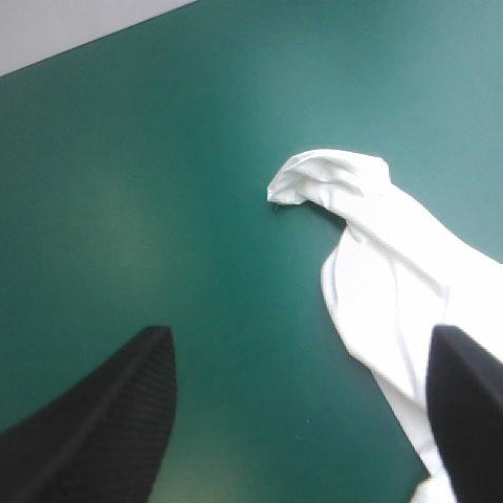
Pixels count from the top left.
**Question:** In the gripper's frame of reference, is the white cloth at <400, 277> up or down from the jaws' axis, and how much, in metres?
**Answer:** 0.108m down.

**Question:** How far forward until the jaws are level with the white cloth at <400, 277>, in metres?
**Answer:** Approximately 0.259m.

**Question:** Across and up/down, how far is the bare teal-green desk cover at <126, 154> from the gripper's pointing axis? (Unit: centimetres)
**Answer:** 16.3cm left and 4.1cm down.

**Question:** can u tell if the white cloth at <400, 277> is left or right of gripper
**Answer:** Right.

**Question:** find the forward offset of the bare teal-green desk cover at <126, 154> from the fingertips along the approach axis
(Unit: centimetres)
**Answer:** Approximately 38.9cm.

